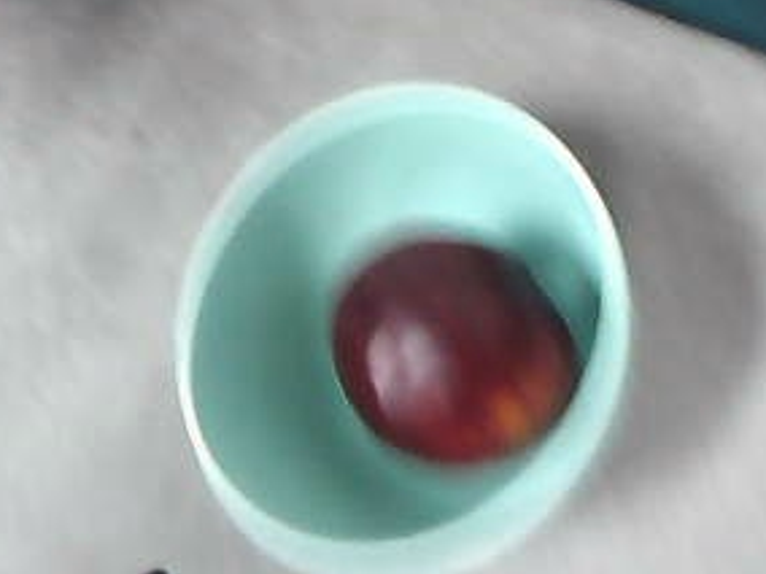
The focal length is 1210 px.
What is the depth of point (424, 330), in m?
0.289
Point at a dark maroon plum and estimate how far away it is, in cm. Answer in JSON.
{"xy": [457, 365], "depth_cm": 28.7}
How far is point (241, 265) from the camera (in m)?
0.337
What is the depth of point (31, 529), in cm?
38.3
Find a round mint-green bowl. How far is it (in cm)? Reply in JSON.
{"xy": [397, 163], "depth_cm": 33.4}
